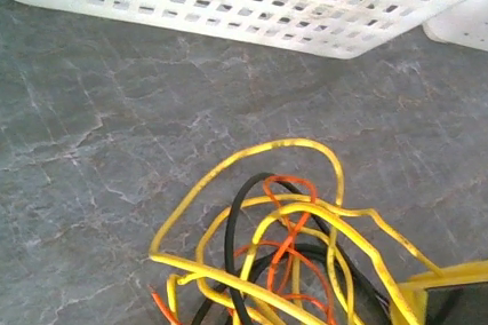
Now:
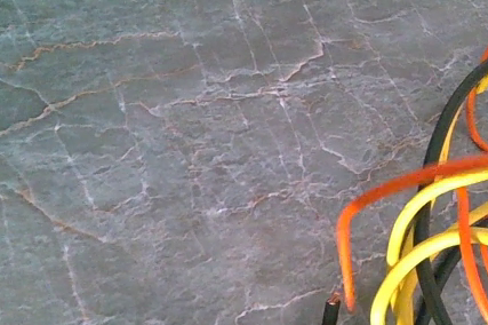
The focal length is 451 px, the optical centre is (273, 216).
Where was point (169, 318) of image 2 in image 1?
[5, 319]
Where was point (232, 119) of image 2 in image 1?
[38, 178]
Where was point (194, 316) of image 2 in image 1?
[25, 314]
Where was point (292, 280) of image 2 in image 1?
[94, 280]
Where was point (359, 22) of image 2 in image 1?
[127, 99]
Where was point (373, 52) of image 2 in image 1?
[139, 119]
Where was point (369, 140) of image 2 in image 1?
[141, 180]
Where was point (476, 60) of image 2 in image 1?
[214, 117]
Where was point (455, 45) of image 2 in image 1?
[198, 108]
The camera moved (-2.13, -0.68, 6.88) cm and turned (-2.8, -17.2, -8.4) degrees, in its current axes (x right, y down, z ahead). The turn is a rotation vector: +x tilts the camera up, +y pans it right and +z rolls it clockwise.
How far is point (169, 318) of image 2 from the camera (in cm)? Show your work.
Match in image 1: (5, 319)
Lens distortion: small
Corrected for the turn = (5, 319) rotated by (2.8, 17.2, 8.4) degrees = (157, 259)
Disparity in y = 259 - 318 = -59 px
Pixels from centre = 259 - 216 = 43 px
Depth = (focal length * move down - pixels from centre * move ahead) / disparity = (451 * (-0.68) - 43 * 6.88) / (-59) = (-306.68 - 295.84) / (-59) = -602.52 / (-59) = 10.2 cm
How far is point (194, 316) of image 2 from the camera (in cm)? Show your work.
Match in image 1: (25, 314)
Lens distortion: small
Corrected for the turn = (25, 314) rotated by (2.8, 17.2, 8.4) degrees = (173, 258)
Disparity in y = 258 - 316 = -58 px
Pixels from centre = 258 - 216 = 42 px
Depth = (focal length * move down - pixels from centre * move ahead) / disparity = (451 * (-0.68) - 42 * 6.88) / (-58) = (-306.68 - 288.96) / (-58) = -595.64 / (-58) = 10.3 cm
